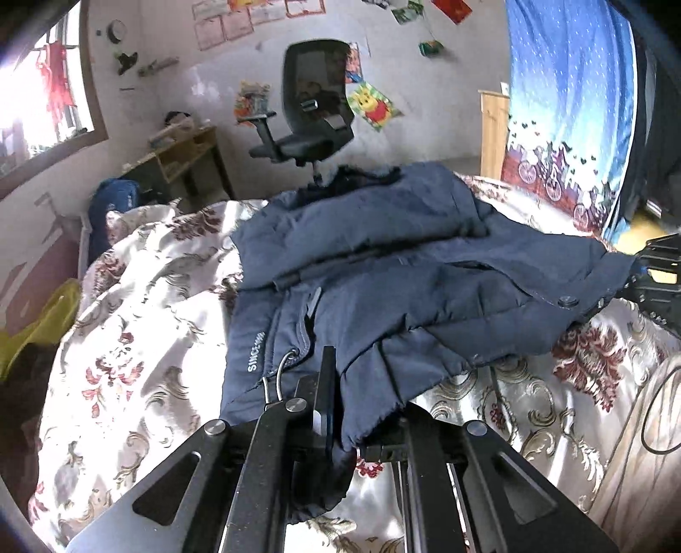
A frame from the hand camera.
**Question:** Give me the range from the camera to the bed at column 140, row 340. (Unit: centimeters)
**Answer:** 30 cm

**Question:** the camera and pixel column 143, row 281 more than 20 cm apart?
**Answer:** Yes

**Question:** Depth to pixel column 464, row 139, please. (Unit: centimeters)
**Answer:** 200 cm

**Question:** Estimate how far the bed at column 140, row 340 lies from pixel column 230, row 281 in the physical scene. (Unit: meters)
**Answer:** 0.20 m

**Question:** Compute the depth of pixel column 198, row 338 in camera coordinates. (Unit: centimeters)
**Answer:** 32 cm

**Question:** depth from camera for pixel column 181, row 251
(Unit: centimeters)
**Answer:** 47 cm

